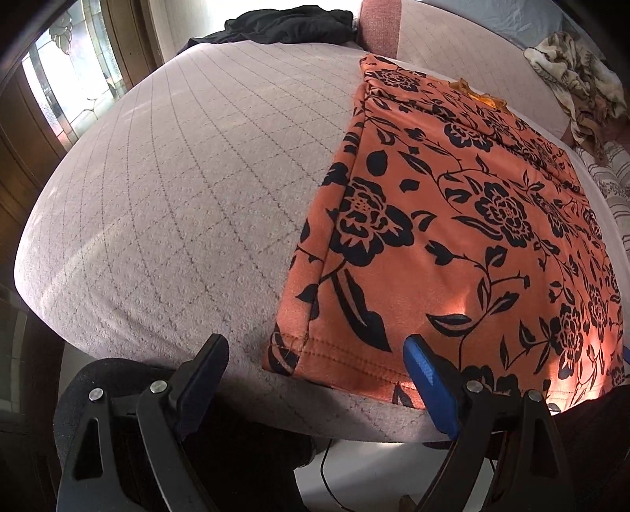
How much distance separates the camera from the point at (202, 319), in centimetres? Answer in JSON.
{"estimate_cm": 12.6}
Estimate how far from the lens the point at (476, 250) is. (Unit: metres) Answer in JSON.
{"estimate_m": 0.144}
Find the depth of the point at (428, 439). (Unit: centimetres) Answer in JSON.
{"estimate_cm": 11.6}
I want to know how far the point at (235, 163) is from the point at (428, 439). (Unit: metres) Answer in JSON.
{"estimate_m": 0.247}
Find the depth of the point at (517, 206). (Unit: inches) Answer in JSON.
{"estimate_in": 6.5}
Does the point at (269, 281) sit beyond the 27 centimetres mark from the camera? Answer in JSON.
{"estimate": false}
